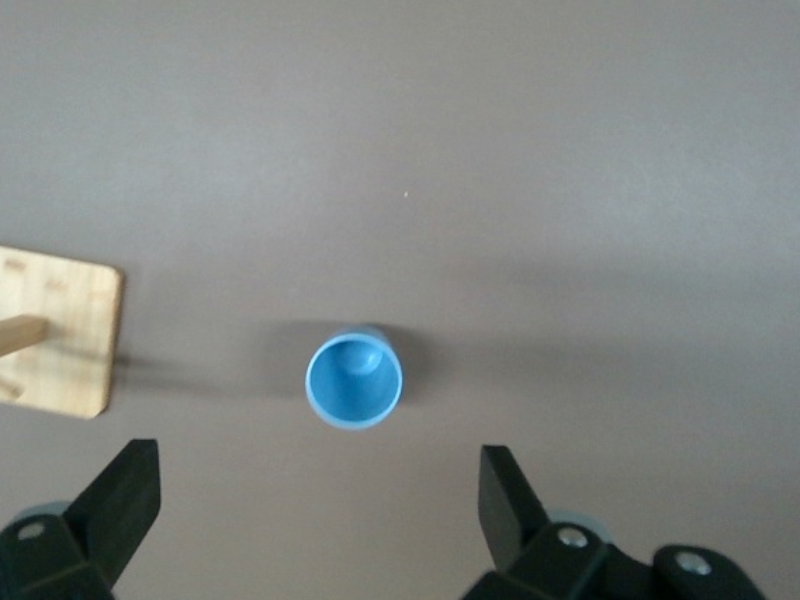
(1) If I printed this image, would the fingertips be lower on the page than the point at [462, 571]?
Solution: No
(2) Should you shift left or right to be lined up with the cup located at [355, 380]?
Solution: Right
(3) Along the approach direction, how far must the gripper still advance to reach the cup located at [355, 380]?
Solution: 379 mm
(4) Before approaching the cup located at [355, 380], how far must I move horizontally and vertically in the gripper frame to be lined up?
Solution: 10 mm right / 83 mm down
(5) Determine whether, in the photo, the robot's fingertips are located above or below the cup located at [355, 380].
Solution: Below
